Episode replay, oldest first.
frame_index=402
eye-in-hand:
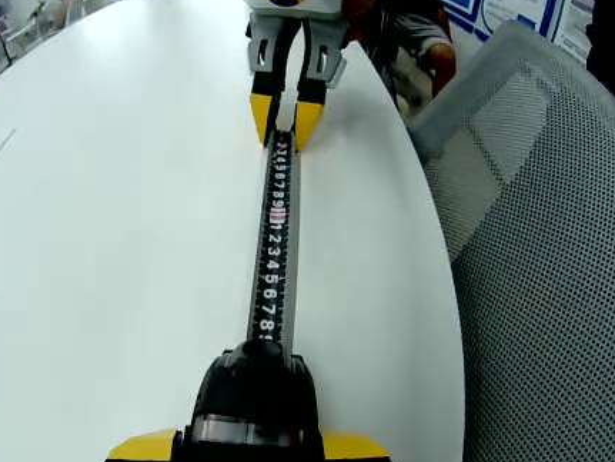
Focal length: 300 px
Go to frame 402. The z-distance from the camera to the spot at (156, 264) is 20 centimeters.
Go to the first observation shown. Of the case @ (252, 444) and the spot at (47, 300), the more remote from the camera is the spot at (47, 300).
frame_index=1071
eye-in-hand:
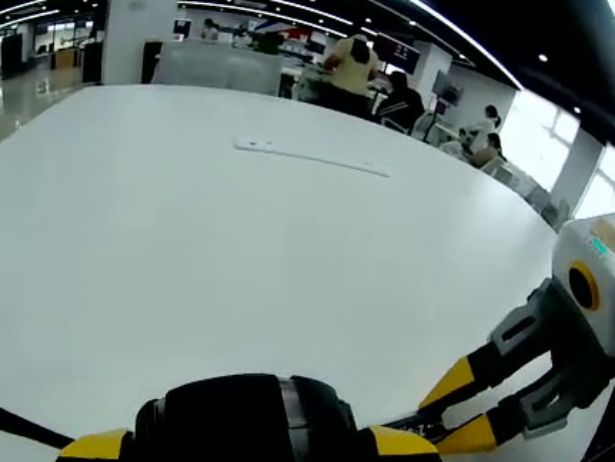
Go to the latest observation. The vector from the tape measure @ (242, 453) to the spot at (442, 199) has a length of 65 centimeters.
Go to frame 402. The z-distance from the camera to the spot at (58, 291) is 17 centimeters.
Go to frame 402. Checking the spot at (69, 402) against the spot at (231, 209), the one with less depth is the spot at (69, 402).
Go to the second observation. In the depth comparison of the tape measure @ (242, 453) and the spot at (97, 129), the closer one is the tape measure @ (242, 453).
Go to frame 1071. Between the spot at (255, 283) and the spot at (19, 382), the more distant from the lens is the spot at (255, 283).
